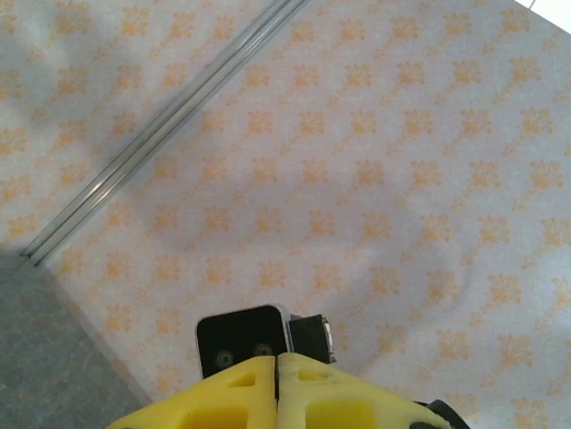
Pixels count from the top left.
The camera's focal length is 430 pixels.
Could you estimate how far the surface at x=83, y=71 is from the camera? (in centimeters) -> 61.0 cm
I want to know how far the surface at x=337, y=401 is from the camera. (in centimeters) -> 7.0 cm
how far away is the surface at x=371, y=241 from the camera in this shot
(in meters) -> 0.724 m
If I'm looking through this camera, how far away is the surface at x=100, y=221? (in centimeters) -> 80.1 cm
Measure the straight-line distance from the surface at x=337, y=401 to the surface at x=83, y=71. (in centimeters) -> 66.0 cm
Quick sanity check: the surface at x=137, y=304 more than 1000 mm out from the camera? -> No
